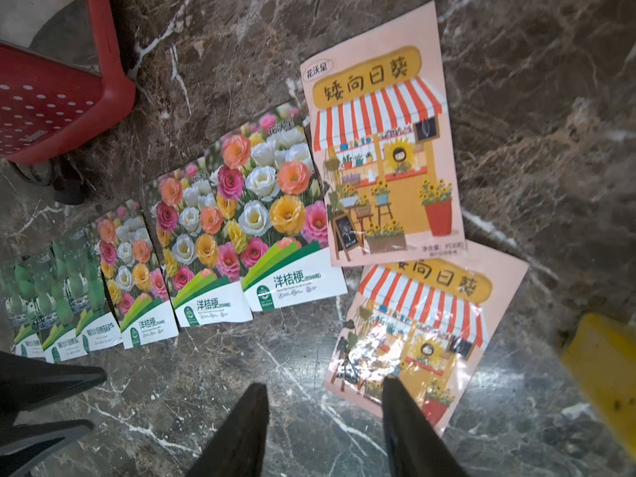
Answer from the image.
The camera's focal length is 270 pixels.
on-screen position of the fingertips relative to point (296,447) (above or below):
Above.
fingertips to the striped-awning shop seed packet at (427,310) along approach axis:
0.117 meters.
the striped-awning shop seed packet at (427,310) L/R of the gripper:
Right.
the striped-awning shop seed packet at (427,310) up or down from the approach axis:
Down.
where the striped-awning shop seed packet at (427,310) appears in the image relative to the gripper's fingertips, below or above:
Above.
